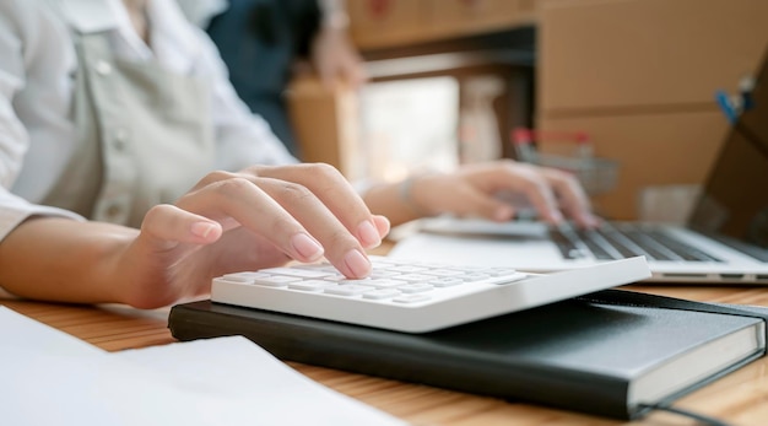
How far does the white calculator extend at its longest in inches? ~7.7 in.
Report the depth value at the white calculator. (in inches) ~20.6 in.
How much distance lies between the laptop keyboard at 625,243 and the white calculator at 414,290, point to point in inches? ~13.3 in.
